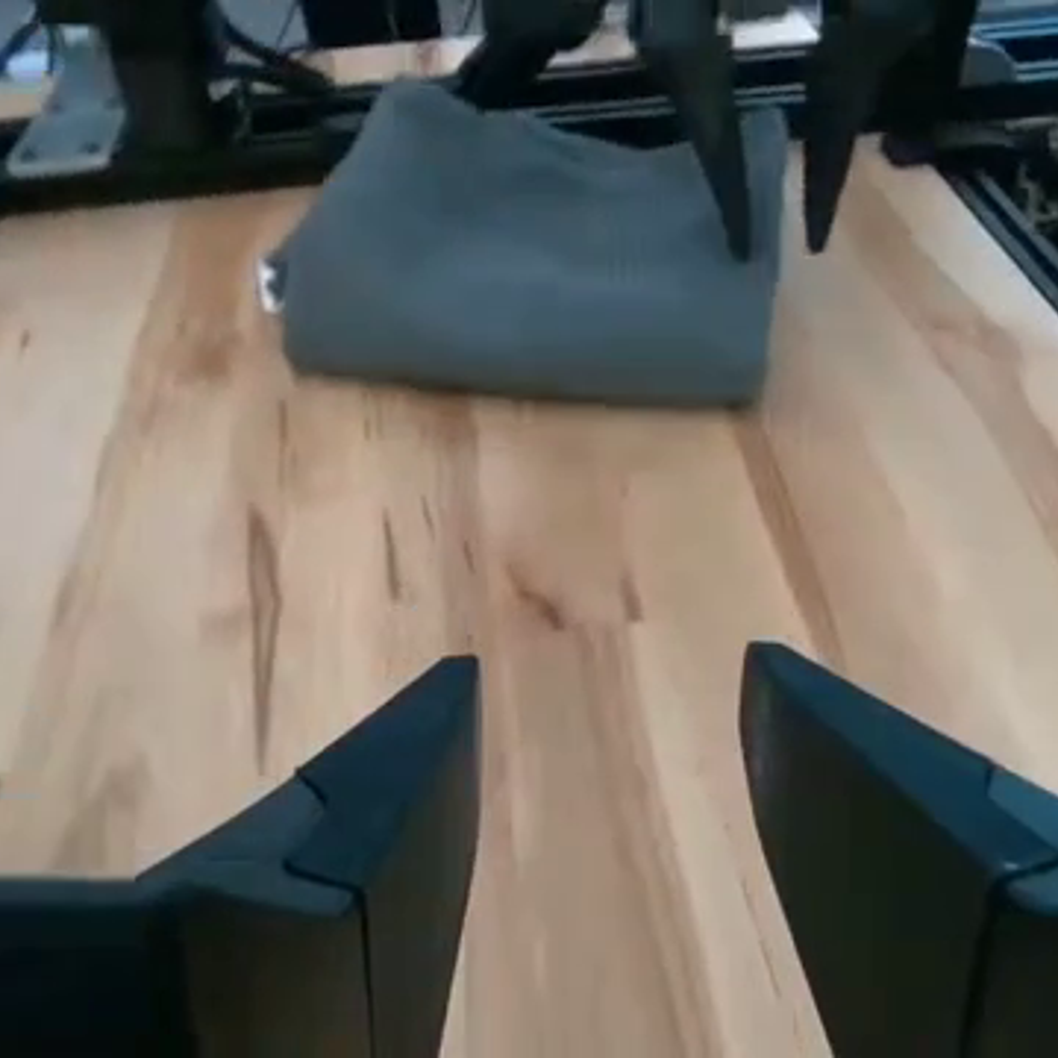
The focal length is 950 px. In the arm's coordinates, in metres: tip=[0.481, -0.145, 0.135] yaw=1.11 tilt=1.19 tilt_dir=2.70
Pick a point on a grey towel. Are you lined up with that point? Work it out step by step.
Grey towel: pixel (527, 251)
Where the gripper would land if lowered straight down: below the picture
Offset right in the picture ≈ -0.010 m
Offset up in the picture ≈ 0.271 m
Picture right, in the arm's axes = (cos(yaw), sin(yaw)) = (cos(1.11), sin(1.11)) = (0.445, 0.896)
Picture up, in the arm's axes = (-sin(yaw), cos(yaw)) = (-0.896, 0.445)
Move = offset right · picture right + offset up · picture up = -0.010 · (0.445, 0.896) + 0.271 · (-0.896, 0.445) = (-0.247, 0.112) m
Target = tip + move = (0.481, -0.145) + (-0.247, 0.112) = (0.234, -0.033) m
Length of the move = √((-0.247)² + 0.112²) = 0.271 m
Lined up (within 0.02 m)? 0.271 ≥ 0.02, so no
